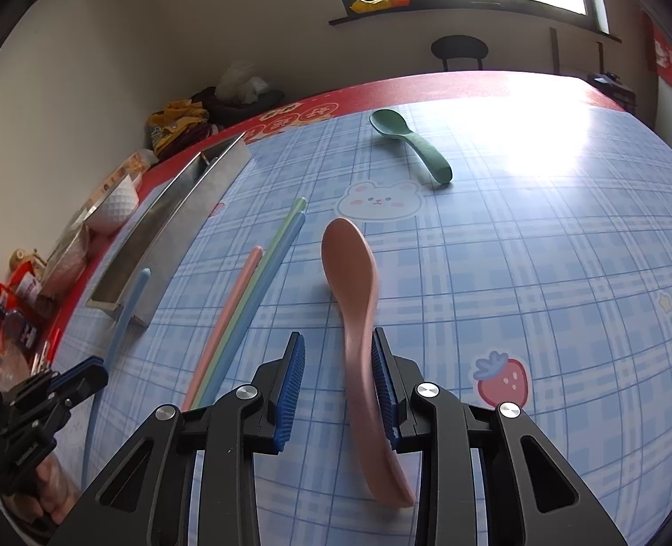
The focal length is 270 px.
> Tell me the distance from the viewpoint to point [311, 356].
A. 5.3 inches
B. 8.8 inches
A.
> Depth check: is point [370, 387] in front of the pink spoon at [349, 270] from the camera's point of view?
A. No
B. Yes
B.
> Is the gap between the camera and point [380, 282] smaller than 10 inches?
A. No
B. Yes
B.
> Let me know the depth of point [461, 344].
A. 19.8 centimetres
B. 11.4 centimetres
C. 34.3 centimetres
B.
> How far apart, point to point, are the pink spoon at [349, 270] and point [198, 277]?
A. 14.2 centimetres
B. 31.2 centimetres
A.
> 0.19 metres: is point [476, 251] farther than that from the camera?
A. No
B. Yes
A.
